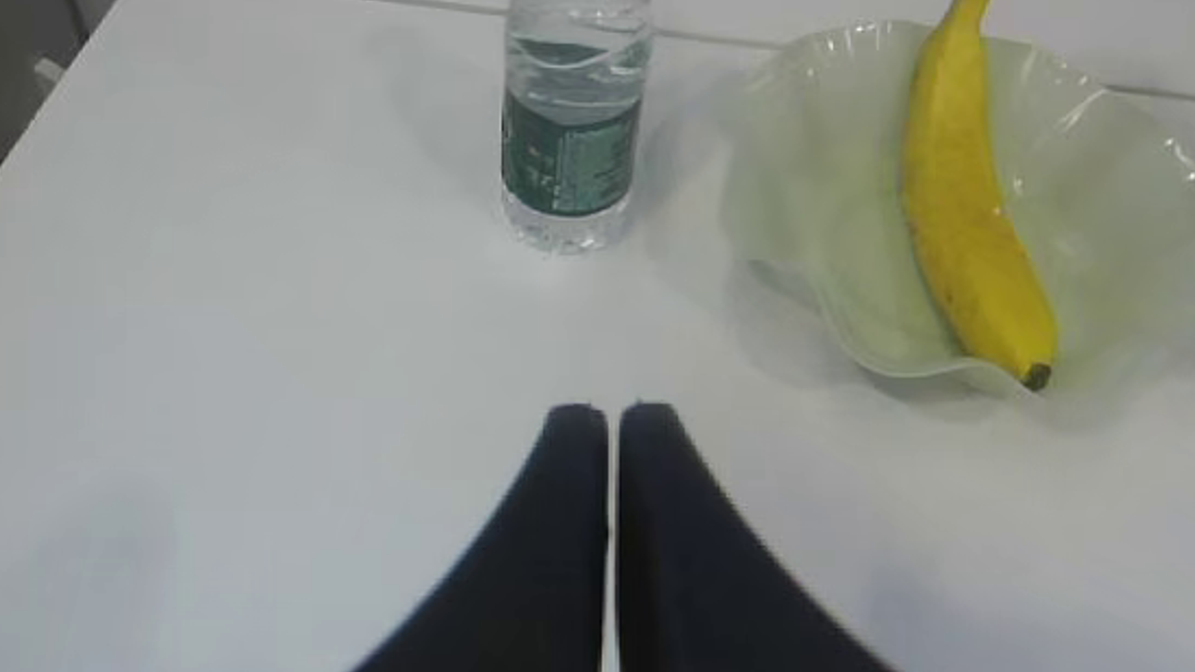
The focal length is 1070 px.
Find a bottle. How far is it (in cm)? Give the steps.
Location: (578, 33)
Endpoints: (506, 43), (651, 50)
Size in the image = √((651 − 506)² + (50 − 43)²) = 145 px
Physical size ≈ 5.5 cm
Distance = focal length × physical size / size in the image = 1070 × 5.5 / 145 = 40.6 cm
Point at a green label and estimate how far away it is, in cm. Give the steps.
Location: (570, 171)
Endpoints: (502, 152), (633, 161)
Size in the image = √((633 − 502)² + (161 − 152)²) = 131 px
Physical size ≈ 5.4 cm
Distance = focal length × physical size / size in the image = 1070 × 5.4 / 131 = 44.1 cm
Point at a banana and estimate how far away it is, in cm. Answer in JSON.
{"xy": [986, 289], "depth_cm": 42.3}
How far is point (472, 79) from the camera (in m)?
0.55
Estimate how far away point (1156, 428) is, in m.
0.43
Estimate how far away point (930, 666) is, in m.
0.36
